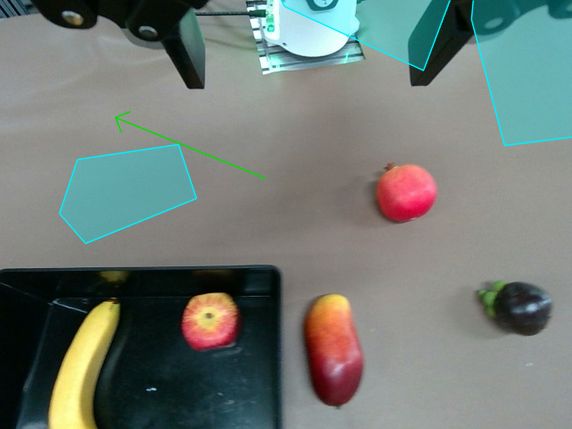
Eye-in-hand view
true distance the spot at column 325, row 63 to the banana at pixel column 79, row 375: 620mm.
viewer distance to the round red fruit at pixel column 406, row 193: 456mm.
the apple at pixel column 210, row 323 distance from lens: 384mm.
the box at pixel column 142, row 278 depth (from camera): 402mm.
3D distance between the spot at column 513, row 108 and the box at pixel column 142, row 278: 652mm.
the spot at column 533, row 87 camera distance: 620mm.
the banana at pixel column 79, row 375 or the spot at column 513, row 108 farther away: The spot at column 513, row 108.
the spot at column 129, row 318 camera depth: 452mm.
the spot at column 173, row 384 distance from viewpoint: 415mm.
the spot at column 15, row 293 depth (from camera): 412mm.
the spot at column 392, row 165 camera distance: 498mm.
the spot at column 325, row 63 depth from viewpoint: 656mm.
